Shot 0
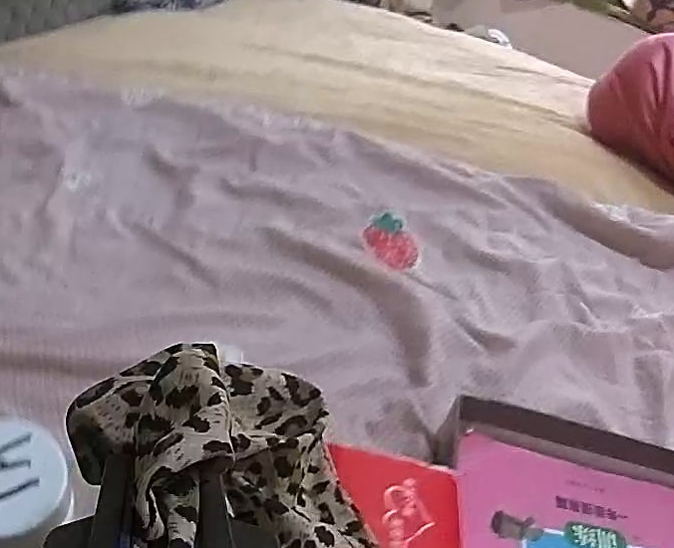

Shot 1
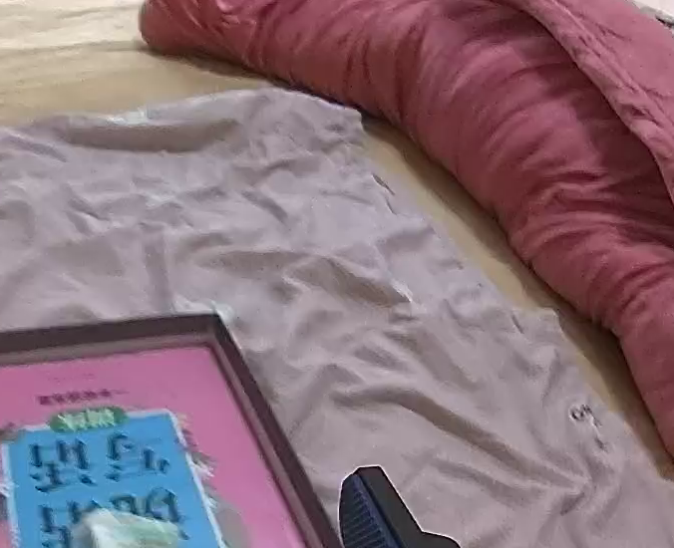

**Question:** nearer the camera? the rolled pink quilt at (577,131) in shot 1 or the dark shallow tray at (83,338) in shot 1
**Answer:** The dark shallow tray.

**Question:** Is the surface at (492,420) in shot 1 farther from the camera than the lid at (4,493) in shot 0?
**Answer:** Yes.

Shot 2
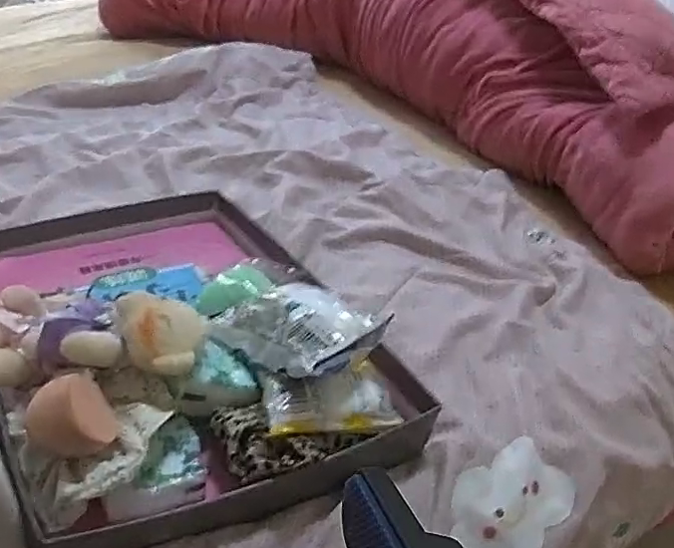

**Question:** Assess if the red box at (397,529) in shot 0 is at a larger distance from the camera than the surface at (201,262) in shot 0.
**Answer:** No.

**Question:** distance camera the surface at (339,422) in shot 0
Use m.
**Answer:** ~0.376 metres.

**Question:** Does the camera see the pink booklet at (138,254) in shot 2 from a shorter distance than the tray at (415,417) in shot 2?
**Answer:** No.

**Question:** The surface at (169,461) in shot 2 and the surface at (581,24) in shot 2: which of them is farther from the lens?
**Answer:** The surface at (581,24) in shot 2.

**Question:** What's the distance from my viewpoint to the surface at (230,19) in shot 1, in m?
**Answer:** ~1.025 metres.

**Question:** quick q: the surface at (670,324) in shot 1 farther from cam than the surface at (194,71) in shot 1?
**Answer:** No.

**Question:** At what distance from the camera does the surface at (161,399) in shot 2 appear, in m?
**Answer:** ~0.300 metres.

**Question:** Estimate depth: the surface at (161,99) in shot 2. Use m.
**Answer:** ~0.811 metres.

